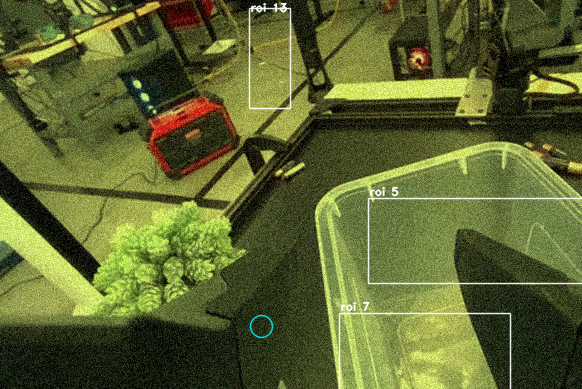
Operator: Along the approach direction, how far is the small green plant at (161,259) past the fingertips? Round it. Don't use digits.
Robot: Twenty-two centimetres.
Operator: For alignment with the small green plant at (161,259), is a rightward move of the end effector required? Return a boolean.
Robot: False
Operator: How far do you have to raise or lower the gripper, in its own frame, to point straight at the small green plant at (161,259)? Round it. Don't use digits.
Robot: Down fourteen centimetres.
